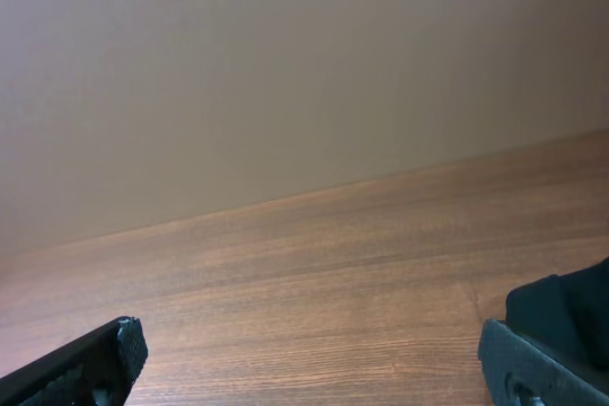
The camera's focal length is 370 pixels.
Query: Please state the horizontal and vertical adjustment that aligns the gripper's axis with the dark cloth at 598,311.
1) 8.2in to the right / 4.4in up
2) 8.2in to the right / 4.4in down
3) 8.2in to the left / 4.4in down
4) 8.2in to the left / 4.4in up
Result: 2) 8.2in to the right / 4.4in down
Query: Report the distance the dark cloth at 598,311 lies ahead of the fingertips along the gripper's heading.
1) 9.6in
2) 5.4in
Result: 2) 5.4in
